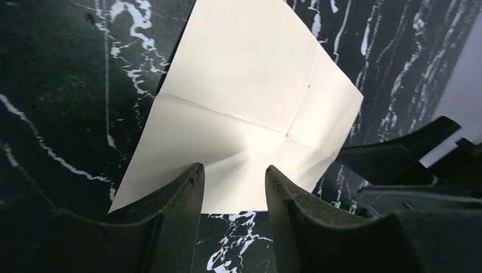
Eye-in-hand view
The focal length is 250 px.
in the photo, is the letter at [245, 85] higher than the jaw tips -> yep
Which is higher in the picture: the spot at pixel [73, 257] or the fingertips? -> the fingertips
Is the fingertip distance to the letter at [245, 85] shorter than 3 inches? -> yep
